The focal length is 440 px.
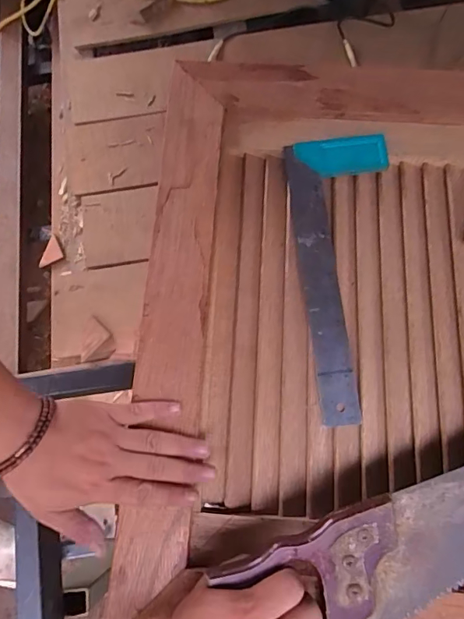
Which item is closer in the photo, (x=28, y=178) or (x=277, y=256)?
(x=277, y=256)

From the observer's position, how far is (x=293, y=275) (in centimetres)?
46.2

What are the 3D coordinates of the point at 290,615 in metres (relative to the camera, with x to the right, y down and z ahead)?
(0.042, 0.222, 0.321)

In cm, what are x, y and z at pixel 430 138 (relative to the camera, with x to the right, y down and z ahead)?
(21.8, -18.7, 48.5)

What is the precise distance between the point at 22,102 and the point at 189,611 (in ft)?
4.777

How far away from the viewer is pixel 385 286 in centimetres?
45.9

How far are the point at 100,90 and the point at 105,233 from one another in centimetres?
40.5

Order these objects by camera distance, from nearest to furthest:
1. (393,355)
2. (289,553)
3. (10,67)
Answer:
(289,553) → (393,355) → (10,67)

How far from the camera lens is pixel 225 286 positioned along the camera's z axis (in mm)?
472

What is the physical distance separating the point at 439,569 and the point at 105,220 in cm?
92.9

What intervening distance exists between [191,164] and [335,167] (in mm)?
158

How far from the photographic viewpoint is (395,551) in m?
0.355

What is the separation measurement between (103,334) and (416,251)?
0.680 m

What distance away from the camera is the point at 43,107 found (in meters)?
1.949

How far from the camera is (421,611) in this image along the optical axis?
0.360m

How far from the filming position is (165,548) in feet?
1.246

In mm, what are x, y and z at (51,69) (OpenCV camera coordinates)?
(-528, -701, 1297)

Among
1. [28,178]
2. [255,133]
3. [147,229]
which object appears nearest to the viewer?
[255,133]

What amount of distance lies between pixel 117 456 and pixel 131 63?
3.558 ft

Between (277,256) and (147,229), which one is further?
(147,229)

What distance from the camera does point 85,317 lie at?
977mm

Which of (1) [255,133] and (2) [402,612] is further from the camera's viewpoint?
(1) [255,133]

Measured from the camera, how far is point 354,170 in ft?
1.585
